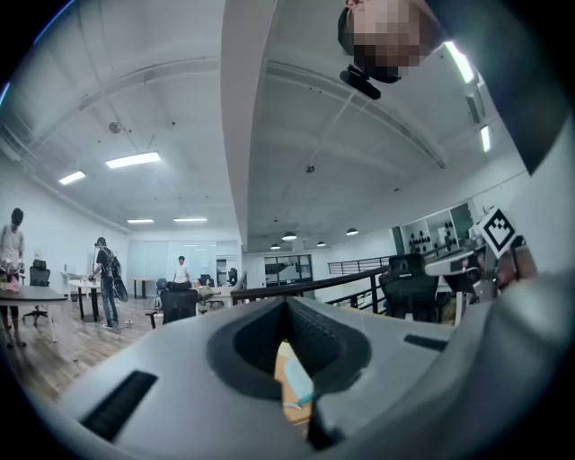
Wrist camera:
in the picture how much farther away the point at (314, 213) is than the point at (261, 190)
Answer in m. Answer in a sentence.
With the point at (261, 190) set to zero depth, the point at (314, 213) sits at 1.74 m.

What's the distance between the point at (193, 152) and the point at (314, 213), in m? Answer in a sentence.
The estimated distance from the point at (314, 213) to the point at (193, 152) is 4.70 m.

What distance is the point at (200, 131) from the camera at, in m? Answer in a sentence.
The distance from the camera to the point at (200, 131) is 1.95 m.

